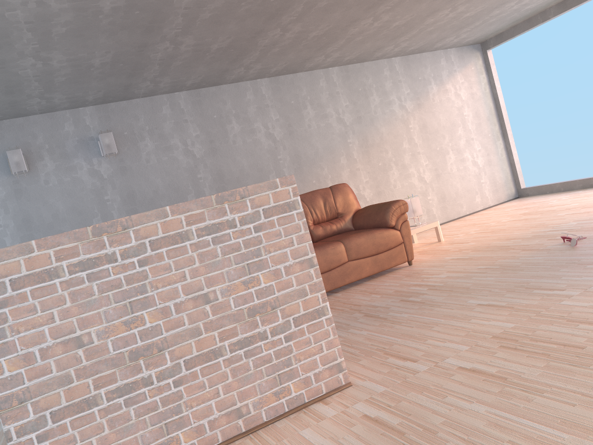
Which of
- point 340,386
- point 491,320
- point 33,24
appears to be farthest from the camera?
point 33,24

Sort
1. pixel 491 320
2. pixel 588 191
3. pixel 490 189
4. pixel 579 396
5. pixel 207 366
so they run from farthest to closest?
pixel 490 189
pixel 588 191
pixel 491 320
pixel 207 366
pixel 579 396

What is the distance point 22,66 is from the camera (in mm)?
3959

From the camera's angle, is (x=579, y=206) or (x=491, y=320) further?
(x=579, y=206)

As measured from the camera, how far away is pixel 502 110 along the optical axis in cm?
794

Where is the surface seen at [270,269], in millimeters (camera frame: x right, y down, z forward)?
(-118, 214, 2352)

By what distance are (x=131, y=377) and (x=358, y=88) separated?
5.67 m

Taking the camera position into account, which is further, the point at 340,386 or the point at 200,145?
the point at 200,145

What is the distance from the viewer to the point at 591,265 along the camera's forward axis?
3390mm

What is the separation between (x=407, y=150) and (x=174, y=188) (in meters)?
3.34

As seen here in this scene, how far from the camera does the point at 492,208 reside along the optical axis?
303 inches

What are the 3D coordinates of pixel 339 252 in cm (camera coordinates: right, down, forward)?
(39, 27, 467)

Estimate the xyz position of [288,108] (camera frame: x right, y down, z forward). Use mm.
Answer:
(-106, -1449, 6508)

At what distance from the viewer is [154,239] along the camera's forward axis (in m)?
2.15

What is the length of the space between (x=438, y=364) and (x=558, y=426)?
2.58ft

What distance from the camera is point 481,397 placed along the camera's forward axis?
2.02m

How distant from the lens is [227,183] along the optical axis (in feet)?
20.1

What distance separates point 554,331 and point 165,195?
438 centimetres

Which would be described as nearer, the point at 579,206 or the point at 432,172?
the point at 579,206

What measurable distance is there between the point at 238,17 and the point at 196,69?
1.25m

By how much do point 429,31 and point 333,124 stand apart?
63.9 inches

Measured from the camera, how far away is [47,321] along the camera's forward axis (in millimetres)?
1961

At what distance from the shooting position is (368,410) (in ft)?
7.12
